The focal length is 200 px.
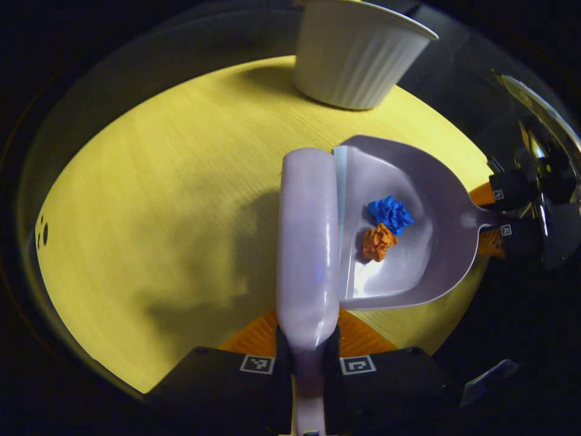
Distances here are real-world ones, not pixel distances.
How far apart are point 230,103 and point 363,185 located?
0.243 meters

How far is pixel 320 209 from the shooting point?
4.63 inches

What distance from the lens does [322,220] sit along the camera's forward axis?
0.115 meters

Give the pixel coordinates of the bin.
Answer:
[354,54]

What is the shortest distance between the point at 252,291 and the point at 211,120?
0.255 meters

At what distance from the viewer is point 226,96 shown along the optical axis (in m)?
0.250

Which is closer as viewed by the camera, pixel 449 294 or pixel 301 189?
pixel 301 189

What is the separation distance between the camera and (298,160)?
0.424 feet

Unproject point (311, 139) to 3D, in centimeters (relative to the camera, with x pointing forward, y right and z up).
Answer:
(22.9, 2.6, 11.4)

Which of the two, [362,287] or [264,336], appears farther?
[362,287]

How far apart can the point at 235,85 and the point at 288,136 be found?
19.2 centimetres

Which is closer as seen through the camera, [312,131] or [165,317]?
[165,317]

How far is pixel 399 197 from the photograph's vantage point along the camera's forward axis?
8.03 inches

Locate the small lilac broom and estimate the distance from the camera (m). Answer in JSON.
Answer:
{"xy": [307, 230], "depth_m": 0.113}

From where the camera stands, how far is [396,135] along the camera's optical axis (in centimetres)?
25.5

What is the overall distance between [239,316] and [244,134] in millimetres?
235

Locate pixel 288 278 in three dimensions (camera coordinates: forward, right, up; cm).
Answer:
(10.5, -0.2, -3.9)

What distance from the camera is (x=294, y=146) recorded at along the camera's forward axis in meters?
0.223

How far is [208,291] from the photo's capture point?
163 mm
